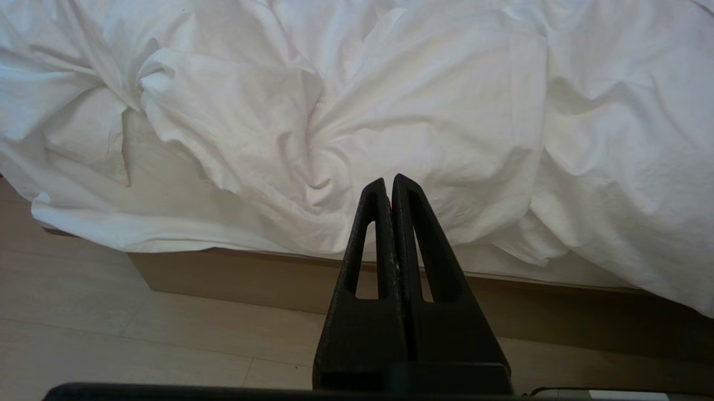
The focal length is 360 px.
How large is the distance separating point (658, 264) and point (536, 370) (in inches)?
17.47

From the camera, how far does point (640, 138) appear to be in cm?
38.2

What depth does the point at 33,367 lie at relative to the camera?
2.741 feet

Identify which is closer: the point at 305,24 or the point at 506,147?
the point at 506,147

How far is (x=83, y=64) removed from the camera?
1.641 ft

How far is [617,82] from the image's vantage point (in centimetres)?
40.2

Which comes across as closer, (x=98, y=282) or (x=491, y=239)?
(x=491, y=239)

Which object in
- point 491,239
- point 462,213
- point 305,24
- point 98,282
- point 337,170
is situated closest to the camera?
point 337,170

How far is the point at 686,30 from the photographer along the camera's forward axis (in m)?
0.424

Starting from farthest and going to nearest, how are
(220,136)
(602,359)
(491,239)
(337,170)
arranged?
(602,359) → (491,239) → (337,170) → (220,136)

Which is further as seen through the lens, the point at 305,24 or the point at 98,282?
the point at 98,282

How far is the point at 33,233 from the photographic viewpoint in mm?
1090

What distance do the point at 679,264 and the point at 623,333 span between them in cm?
35.7

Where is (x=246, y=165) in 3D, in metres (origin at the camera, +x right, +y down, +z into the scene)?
(-0.099, -0.035, 0.321)

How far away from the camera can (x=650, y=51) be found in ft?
1.369

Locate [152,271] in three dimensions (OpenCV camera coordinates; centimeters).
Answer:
(-49.2, 15.8, 86.6)

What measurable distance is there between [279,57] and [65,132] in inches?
14.86

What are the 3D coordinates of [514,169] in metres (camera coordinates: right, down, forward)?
(0.170, -0.039, 0.396)

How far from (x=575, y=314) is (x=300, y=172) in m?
0.597

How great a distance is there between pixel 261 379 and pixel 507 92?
0.748 meters

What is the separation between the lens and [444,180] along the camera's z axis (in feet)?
1.230

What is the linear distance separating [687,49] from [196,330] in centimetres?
100.9

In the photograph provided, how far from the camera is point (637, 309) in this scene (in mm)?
608
